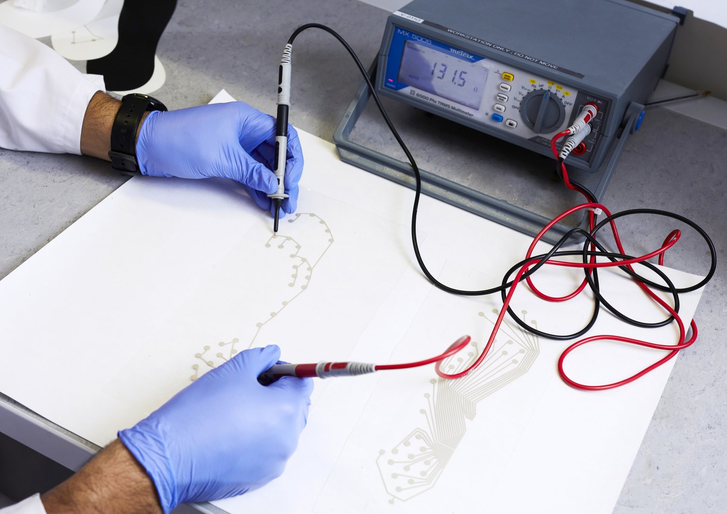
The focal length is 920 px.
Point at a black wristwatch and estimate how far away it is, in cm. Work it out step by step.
Location: (129, 130)
Opposite edges: (118, 169), (139, 94)
Apparent size = √((139 - 118)² + (169 - 94)²) = 78 px
True size ≈ 7.2 cm
Depth = focal length · true size / apparent size = 920 · 7.2 / 78 = 84.9 cm
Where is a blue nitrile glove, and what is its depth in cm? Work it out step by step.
Location: (220, 148)
Opposite edges: (139, 132), (302, 167)
Apparent size = √((302 - 139)² + (167 - 132)²) = 167 px
True size ≈ 15.4 cm
Depth = focal length · true size / apparent size = 920 · 15.4 / 167 = 84.8 cm
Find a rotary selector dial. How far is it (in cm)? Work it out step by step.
Location: (542, 111)
Opposite edges: (524, 97), (561, 125)
Apparent size = √((561 - 524)² + (125 - 97)²) = 46 px
True size ≈ 4.1 cm
Depth = focal length · true size / apparent size = 920 · 4.1 / 46 = 82.0 cm
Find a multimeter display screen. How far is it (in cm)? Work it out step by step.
Location: (443, 75)
Opposite edges: (401, 57), (483, 91)
Apparent size = √((483 - 401)² + (91 - 57)²) = 89 px
True size ≈ 8.2 cm
Depth = focal length · true size / apparent size = 920 · 8.2 / 89 = 84.8 cm
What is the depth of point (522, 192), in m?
0.884
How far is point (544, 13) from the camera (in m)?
0.859
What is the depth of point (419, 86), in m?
0.865
